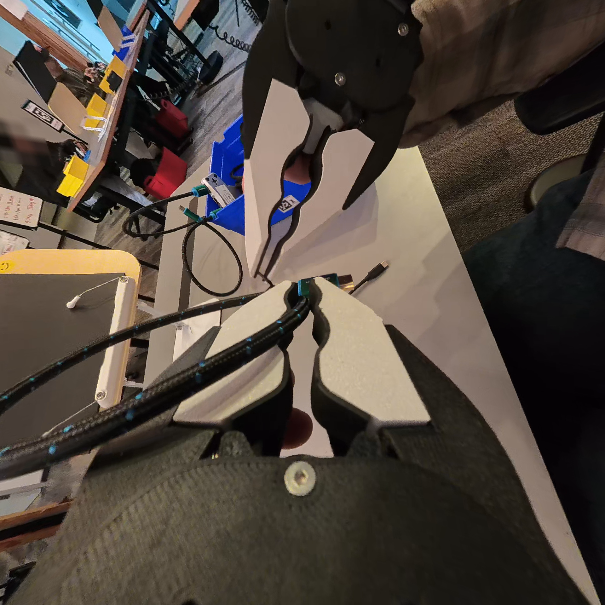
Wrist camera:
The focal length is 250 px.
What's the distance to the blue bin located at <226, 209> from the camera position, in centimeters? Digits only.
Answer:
45
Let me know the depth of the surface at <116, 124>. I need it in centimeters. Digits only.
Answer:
219
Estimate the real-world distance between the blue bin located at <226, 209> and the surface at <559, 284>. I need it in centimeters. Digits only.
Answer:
47
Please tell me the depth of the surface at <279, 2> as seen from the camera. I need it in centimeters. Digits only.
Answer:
12
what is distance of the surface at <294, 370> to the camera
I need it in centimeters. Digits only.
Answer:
39
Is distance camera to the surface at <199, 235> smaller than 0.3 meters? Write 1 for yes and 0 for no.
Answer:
0
